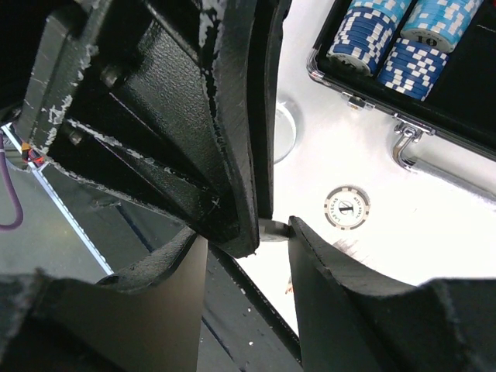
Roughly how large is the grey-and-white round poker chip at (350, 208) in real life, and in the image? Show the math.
Physical size ≈ 4.0 cm
Edge pixels: (324, 208), (369, 208)
Size in the image = 369 - 324 = 45 px
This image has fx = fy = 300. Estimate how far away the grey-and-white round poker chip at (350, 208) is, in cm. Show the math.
Distance = focal length · physical size / size in the image = 300 · 4.0 / 45 = 26.7 cm
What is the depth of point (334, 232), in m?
0.287
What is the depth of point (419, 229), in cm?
26.7
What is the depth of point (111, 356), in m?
0.030
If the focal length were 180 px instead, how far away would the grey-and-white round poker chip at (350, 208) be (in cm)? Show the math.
Distance = focal length · physical size / size in the image = 180 · 4.0 / 45 = 16.0 cm
